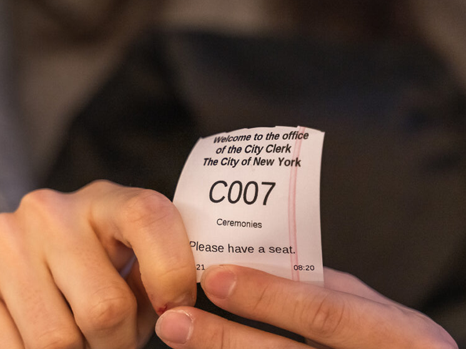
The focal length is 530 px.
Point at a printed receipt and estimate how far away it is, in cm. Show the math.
Position in the image: (255, 200)
Opposite edges: (221, 134), (295, 280)
Apparent size = √((295 - 221)² + (280 - 134)²) = 164 px
Real size ≈ 6.4 cm
Depth = focal length × real size / apparent size = 530 × 6.4 / 164 = 20.7 cm
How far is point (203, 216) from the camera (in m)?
0.211
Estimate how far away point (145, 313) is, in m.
0.245
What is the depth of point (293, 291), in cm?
20.3
